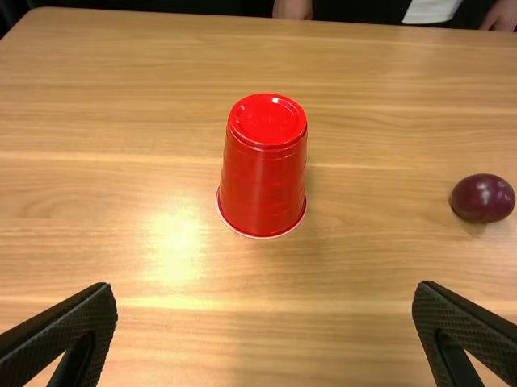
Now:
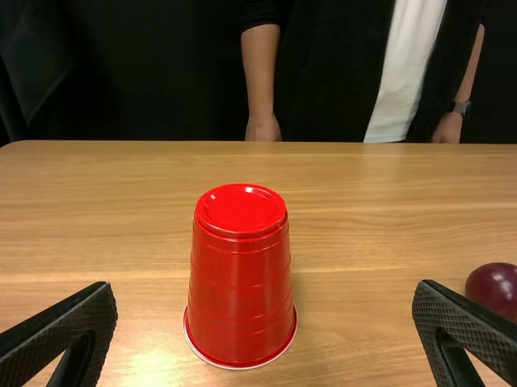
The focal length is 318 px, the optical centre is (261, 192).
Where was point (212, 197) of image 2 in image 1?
[242, 107]
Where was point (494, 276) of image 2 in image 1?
[479, 186]
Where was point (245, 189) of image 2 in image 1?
[272, 99]
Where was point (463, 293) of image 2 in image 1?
[451, 194]
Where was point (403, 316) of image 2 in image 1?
[393, 209]
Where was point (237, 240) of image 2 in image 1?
[262, 150]
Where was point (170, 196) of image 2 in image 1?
[198, 82]
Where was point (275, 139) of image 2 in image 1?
[305, 15]
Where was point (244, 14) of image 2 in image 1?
out of view
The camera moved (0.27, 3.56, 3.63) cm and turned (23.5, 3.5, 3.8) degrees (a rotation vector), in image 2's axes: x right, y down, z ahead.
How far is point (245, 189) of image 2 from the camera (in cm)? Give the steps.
Match in image 1: (272, 99)
Lens distortion: small
Without the rotation = (272, 99) rotated by (-23.5, -3.5, -3.8) degrees = (251, 232)
Parallax in y = 232 - 189 = 43 px
Pixels from centre = 232 - 192 = 40 px
Depth = (focal length * move down - pixels from centre * move ahead) / parallax = (318 * 3.56 - 40 * 3.63) / 43 = (1132.08 - 145.2) / 43 = 986.88 / 43 = 23.0 cm
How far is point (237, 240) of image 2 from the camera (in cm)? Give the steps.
Match in image 1: (262, 150)
Lens distortion: small
Without the rotation = (262, 150) rotated by (-23.5, -3.5, -3.8) degrees = (244, 284)
Parallax in y = 284 - 240 = 44 px
Pixels from centre = 284 - 192 = 92 px
Depth = (focal length * move down - pixels from centre * move ahead) / parallax = (318 * 3.56 - 92 * 3.63) / 44 = (1132.08 - 333.96) / 44 = 798.12 / 44 = 18.1 cm
